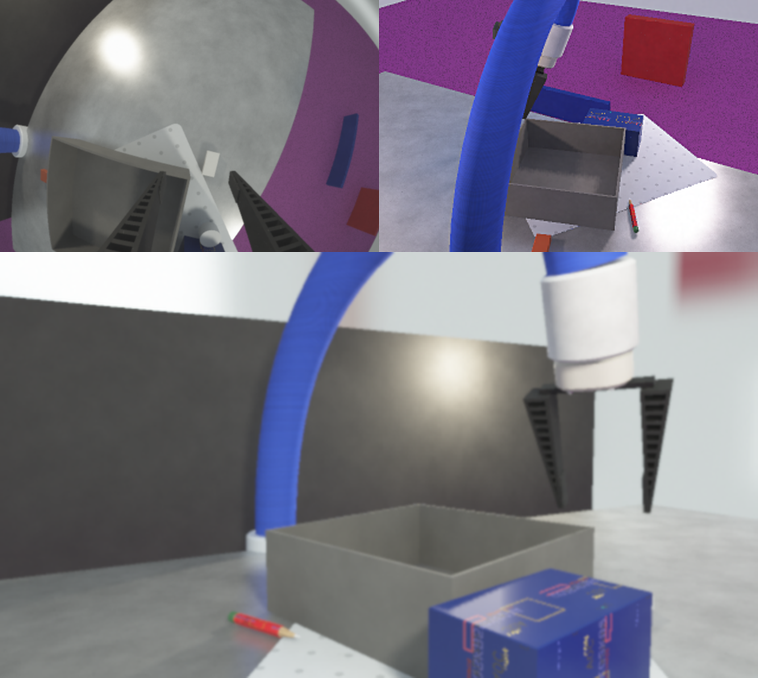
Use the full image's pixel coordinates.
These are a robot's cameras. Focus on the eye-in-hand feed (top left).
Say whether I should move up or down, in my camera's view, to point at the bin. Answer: Move down in the image.
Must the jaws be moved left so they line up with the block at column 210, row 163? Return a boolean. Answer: false
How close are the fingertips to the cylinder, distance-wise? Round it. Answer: It's 14cm.
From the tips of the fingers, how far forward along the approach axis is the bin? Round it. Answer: 6cm along the approach axis.
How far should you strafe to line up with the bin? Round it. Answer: 17cm to the left to line up with the bin.
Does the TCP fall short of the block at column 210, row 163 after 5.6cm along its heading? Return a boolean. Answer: true
